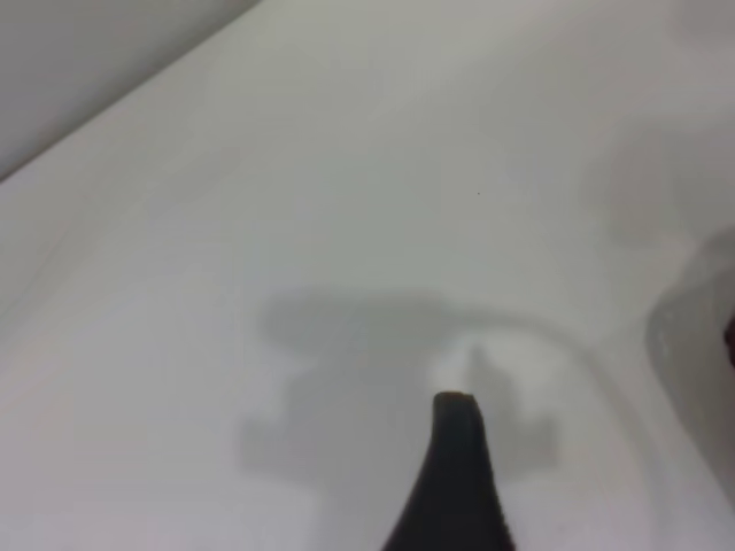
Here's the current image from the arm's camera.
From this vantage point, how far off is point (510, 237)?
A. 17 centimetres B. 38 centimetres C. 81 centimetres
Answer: B.
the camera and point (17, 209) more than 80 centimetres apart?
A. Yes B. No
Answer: B.
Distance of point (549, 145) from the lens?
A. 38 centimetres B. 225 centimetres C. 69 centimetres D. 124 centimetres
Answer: A.
